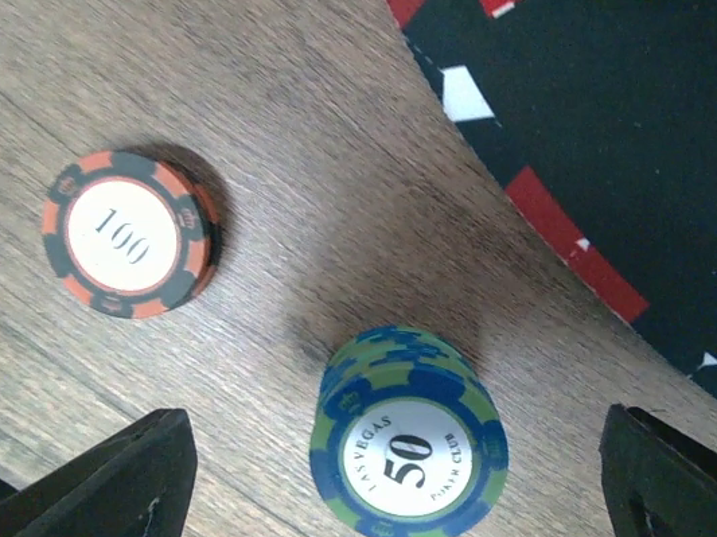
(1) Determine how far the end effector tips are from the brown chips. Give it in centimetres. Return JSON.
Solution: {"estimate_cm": 8}
